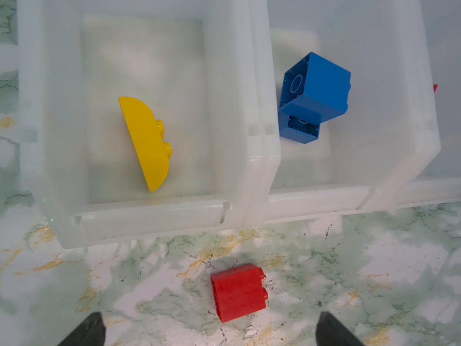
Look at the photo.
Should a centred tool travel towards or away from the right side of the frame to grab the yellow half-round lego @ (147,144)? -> away from
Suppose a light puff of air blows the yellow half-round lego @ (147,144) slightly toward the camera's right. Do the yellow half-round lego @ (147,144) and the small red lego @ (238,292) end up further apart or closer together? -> closer together
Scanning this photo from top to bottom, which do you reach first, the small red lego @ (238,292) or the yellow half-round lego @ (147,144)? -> the yellow half-round lego
